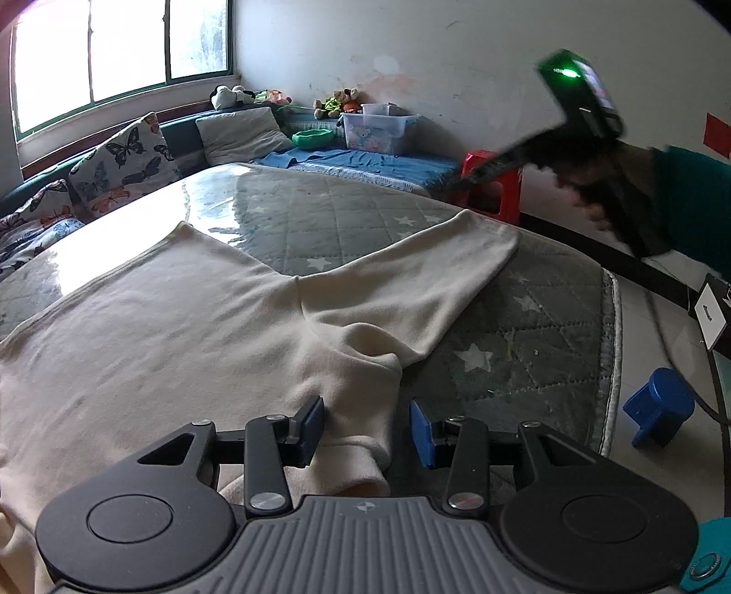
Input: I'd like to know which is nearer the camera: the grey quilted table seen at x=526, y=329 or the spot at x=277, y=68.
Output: the grey quilted table seen at x=526, y=329
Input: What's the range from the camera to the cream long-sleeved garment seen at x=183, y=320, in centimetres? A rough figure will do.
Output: 22 cm
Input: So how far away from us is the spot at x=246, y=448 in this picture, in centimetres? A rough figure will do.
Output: 8 cm
